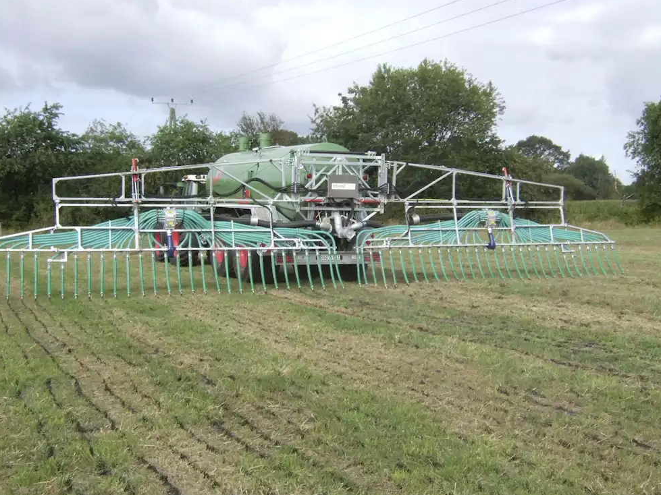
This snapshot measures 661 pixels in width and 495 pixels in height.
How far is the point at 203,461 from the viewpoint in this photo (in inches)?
121

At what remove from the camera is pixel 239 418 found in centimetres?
367

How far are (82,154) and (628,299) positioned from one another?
24878mm

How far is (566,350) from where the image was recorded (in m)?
5.23

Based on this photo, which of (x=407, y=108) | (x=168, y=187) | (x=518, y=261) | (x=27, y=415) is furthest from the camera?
(x=407, y=108)

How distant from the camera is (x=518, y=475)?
291 cm

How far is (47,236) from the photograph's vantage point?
877cm

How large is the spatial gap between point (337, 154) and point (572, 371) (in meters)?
6.42

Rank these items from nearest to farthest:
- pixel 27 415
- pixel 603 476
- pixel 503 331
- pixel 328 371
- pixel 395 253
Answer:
pixel 603 476
pixel 27 415
pixel 328 371
pixel 503 331
pixel 395 253

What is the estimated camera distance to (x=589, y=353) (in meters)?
5.15

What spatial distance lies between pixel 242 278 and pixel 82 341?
4.59 m

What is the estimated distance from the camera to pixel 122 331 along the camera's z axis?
601cm

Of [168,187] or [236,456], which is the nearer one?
[236,456]

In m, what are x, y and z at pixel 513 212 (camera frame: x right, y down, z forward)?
(3.04, -0.59, 11.05)

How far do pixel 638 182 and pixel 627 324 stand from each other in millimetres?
31168

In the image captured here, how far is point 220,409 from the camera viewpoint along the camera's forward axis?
3.81m

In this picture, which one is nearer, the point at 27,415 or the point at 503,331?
the point at 27,415

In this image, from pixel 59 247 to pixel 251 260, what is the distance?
2610mm

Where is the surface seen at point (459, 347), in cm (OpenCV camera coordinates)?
(102, 80, 526)

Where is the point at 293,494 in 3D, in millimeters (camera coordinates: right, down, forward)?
(-153, 1022, 2735)

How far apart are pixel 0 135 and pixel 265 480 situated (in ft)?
91.4

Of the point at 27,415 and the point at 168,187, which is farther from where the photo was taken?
the point at 168,187

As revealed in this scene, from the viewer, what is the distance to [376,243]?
1047cm
